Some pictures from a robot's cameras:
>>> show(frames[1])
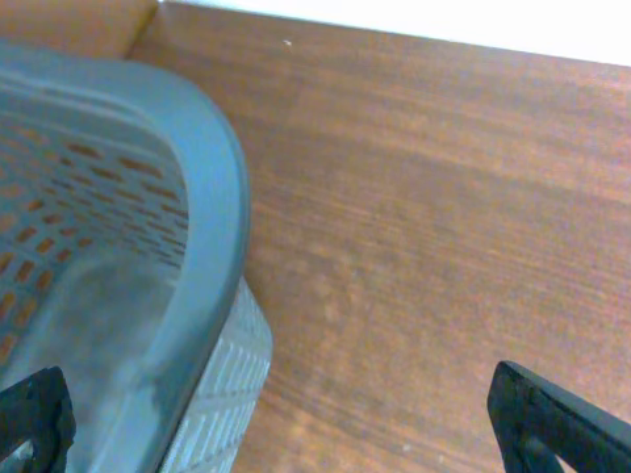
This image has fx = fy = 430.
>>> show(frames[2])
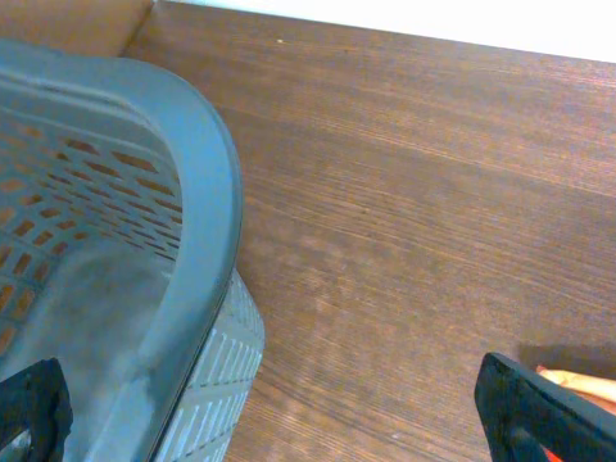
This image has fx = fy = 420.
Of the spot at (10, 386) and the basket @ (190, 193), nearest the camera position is the spot at (10, 386).
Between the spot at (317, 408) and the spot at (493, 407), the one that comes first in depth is the spot at (493, 407).
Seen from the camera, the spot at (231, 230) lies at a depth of 5.0 inches.
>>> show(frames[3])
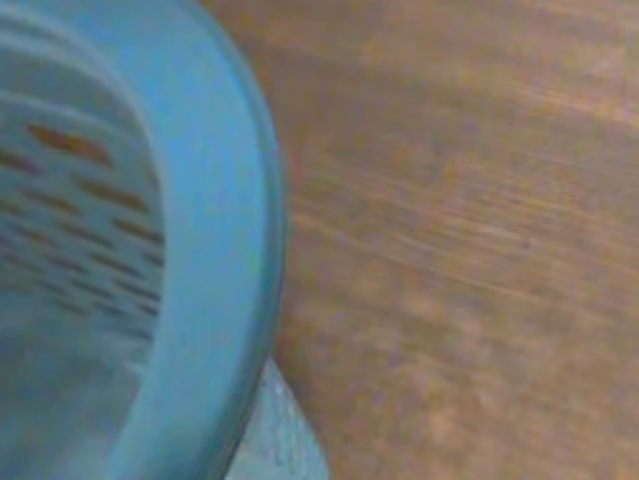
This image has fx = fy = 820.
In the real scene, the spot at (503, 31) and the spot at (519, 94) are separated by 1.7 inches, point to point.
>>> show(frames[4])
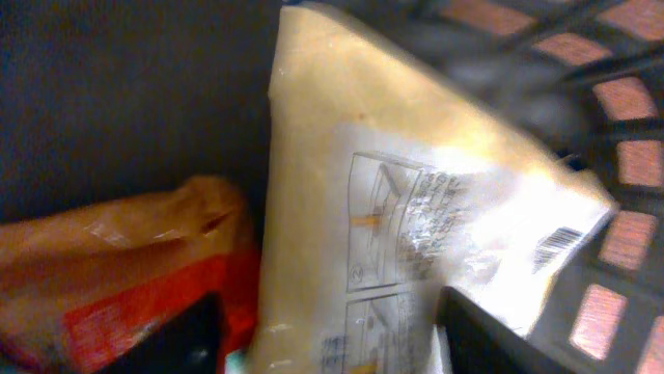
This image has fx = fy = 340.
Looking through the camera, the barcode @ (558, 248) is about 4.8 inches away.
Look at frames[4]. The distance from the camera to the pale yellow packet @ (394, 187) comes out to 3.6 inches.
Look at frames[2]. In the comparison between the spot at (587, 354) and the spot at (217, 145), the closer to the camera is the spot at (217, 145).
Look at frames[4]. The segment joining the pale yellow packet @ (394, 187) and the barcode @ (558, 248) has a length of 3.0 inches.
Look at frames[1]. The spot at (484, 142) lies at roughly 17.0 inches from the camera.
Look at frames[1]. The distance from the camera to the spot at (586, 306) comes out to 14.4 inches.
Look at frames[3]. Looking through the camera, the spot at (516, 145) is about 17.2 inches away.
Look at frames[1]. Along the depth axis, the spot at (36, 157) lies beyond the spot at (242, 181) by 4.2 inches.
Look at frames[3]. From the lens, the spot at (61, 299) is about 15.1 inches away.
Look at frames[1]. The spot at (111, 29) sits 20.2 inches from the camera.
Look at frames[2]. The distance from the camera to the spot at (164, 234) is 12.2 inches.
